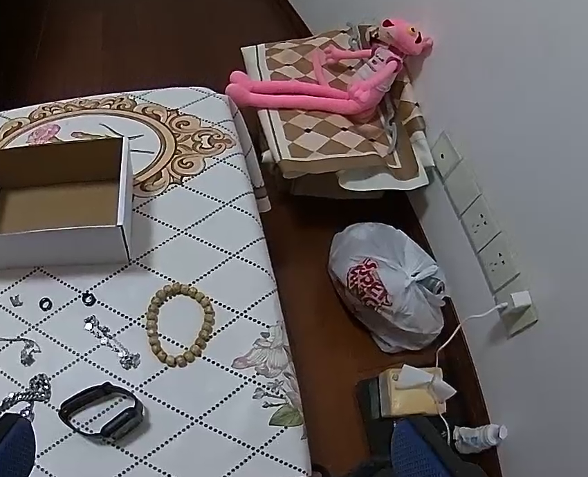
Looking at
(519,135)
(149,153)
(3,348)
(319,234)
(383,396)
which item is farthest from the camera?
(319,234)

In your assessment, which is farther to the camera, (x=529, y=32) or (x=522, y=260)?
(x=522, y=260)

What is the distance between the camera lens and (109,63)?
1.269 meters

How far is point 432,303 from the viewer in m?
0.841

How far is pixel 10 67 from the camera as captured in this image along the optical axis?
1.198m

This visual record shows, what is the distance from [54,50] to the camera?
127.9cm

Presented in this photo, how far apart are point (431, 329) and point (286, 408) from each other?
56.9 centimetres

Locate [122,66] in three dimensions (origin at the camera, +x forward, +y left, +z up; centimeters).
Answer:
(127.4, 54.3, 60.0)

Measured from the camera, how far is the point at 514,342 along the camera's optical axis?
0.734 m

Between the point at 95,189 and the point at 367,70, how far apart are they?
0.695 metres

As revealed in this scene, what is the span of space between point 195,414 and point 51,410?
0.137 m

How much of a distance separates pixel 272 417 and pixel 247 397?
30mm

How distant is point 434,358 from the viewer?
35.91 inches

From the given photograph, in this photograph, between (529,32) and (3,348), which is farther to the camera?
(529,32)

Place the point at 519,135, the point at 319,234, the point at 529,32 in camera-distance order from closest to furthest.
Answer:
the point at 529,32 < the point at 519,135 < the point at 319,234

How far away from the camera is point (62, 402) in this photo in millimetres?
315

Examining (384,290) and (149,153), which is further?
(384,290)

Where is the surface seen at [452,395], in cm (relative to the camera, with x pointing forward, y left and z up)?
(76.9, -32.6, -29.7)

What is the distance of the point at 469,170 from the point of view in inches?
32.57

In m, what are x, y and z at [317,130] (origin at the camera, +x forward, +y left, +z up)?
(0.923, -0.056, 0.238)

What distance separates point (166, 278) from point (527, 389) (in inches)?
27.12

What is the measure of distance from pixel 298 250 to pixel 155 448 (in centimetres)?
70.3

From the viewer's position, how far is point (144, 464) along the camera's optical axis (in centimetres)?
31.9
